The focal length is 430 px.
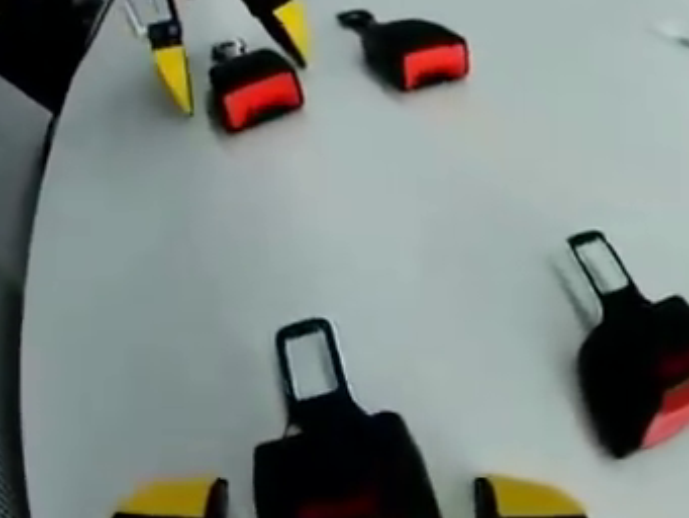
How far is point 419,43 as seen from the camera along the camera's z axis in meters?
0.234

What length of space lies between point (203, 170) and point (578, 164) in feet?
0.685

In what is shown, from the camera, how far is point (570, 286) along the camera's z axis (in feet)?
0.524

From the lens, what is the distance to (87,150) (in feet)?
0.913

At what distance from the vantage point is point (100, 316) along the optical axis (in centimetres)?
18.1

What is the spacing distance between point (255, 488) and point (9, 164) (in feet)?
1.099

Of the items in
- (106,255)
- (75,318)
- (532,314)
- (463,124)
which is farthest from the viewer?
(463,124)

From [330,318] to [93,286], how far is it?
128 mm

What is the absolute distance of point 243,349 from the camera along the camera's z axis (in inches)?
6.37

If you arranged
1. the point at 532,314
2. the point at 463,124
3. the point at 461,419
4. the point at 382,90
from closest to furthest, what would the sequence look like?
the point at 461,419 → the point at 532,314 → the point at 463,124 → the point at 382,90

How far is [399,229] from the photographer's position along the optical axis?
7.40 inches

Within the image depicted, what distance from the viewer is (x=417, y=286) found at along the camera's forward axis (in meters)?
0.169

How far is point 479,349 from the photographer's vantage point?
149 millimetres

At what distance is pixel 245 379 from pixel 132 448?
55mm

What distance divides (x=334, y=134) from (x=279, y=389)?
5.80 inches

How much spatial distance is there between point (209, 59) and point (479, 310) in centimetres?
31.2

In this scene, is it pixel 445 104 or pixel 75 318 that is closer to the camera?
pixel 75 318

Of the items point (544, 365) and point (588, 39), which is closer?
point (544, 365)

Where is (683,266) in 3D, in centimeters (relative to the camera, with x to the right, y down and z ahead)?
(16.2, -0.1, 15.6)

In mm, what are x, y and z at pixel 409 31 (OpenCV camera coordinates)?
(43, -150, 251)

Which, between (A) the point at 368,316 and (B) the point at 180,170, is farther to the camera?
(B) the point at 180,170

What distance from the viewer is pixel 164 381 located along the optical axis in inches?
6.17

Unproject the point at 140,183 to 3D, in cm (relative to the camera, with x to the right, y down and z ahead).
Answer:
(-12.4, -4.8, 23.8)
